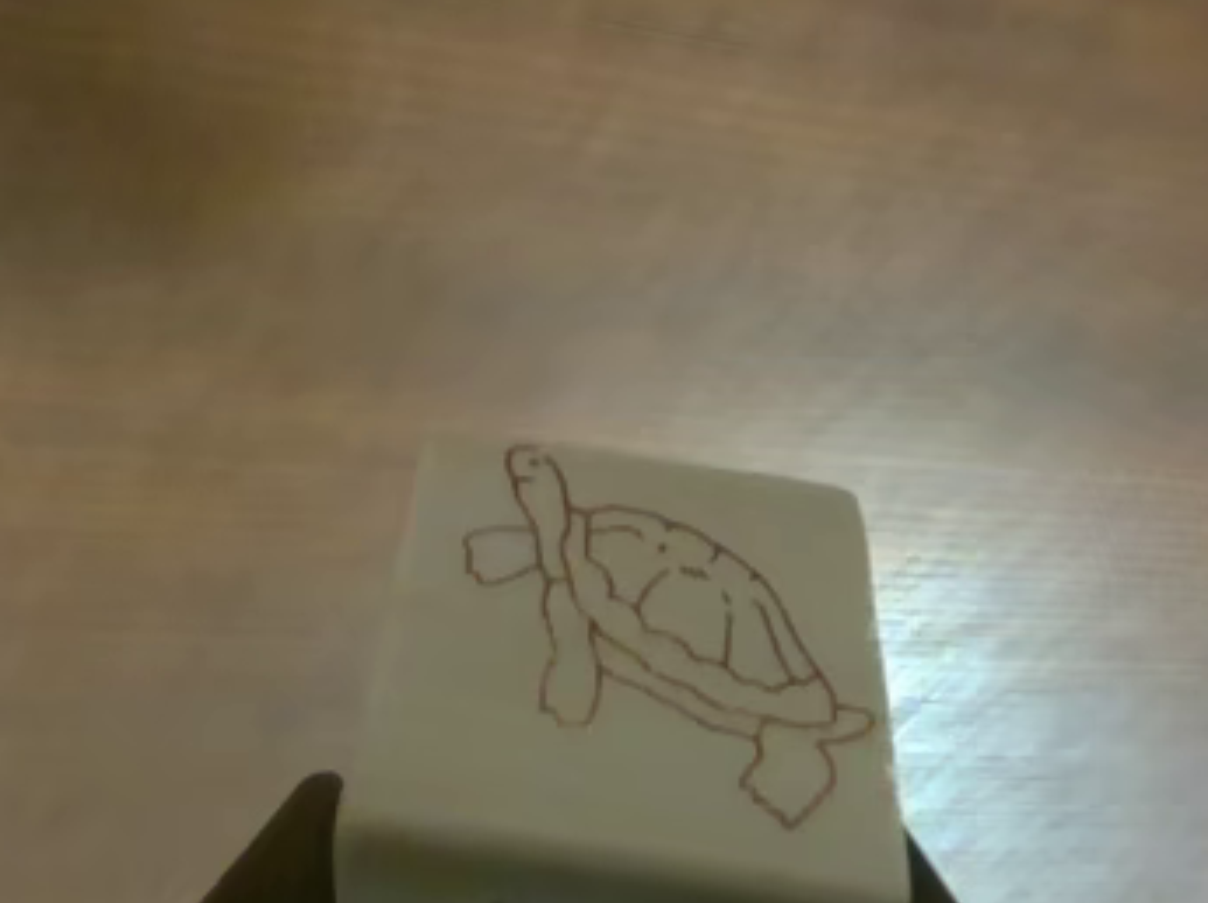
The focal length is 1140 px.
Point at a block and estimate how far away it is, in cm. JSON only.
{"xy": [625, 866], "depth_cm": 6.7}
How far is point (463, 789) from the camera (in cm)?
6.8
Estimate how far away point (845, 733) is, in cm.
7.5
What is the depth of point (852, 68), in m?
0.153
